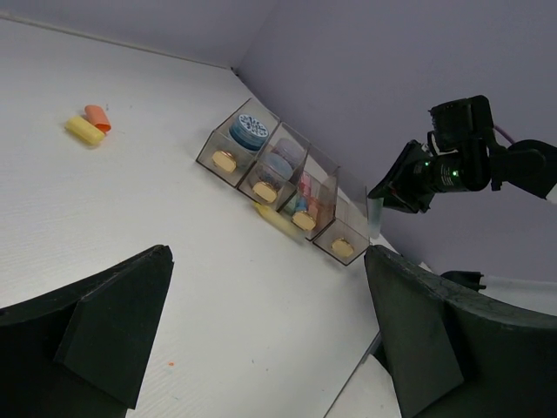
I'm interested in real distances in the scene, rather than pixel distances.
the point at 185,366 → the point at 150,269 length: 23cm.
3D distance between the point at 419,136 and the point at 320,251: 37cm.
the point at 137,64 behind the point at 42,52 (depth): 14cm.
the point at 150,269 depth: 13cm.
